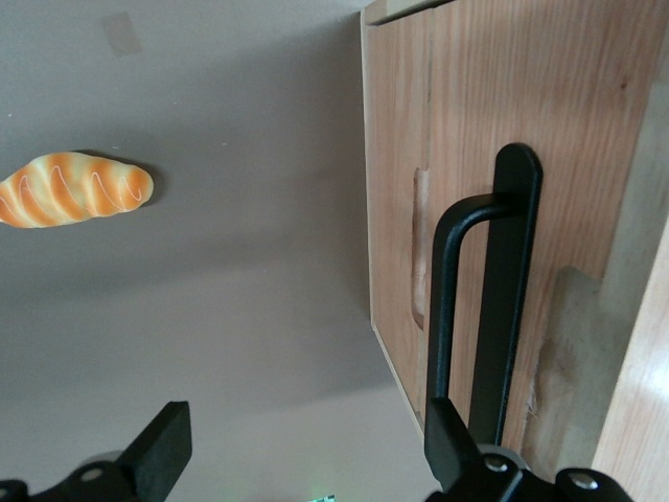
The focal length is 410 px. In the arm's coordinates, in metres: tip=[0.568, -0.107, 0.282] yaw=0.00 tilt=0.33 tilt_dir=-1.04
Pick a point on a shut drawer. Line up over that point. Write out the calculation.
Shut drawer: at (502, 126)
Where the gripper would land: (276, 191)
Error right in the image ≈ 0.090 m
Error up in the image ≈ 0.093 m
Image right, in the arm's axes = (cos(yaw), sin(yaw)) = (cos(0.00), sin(0.00)) = (1.000, 0.000)
Image up, in the arm's axes = (-sin(yaw), cos(yaw)) = (0.000, 1.000)
Move = error right · image right + error up · image up = 0.090 · (1.000, 0.000) + 0.093 · (0.000, 1.000) = (0.090, 0.093) m
New position = tip + move = (0.568, -0.107) + (0.090, 0.093) = (0.658, -0.014) m
Distance to move = √(0.090² + 0.093²) = 0.129 m
Lined up to begin with (within 0.02 m)? 0.129 ≥ 0.02, so no
